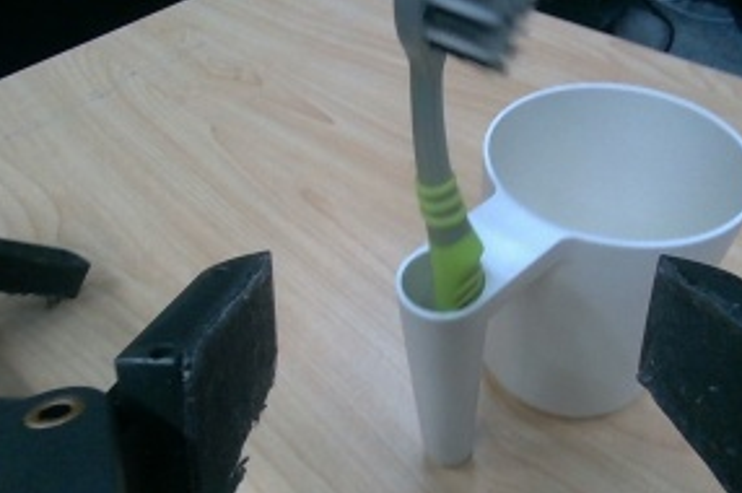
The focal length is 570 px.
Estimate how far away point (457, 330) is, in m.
0.134
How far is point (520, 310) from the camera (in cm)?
17.6
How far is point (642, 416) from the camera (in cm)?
21.2
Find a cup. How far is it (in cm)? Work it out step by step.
Pixel: (623, 172)
Endpoints: (439, 460), (666, 94)
Span in the image = √((666 - 439)² + (460 - 94)²) = 431 px
Physical span ≈ 14.5 cm
Distance from the camera = focal length × physical span / span in the image = 570 × 14.5 / 431 = 19.2 cm
